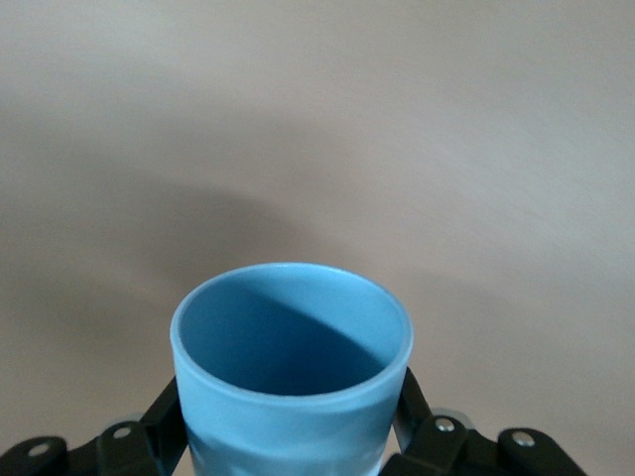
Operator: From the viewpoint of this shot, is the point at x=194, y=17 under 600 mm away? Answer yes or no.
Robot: yes
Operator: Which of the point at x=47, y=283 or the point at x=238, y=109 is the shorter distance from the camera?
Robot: the point at x=238, y=109
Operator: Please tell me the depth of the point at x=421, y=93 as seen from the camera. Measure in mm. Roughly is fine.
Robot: around 259 mm
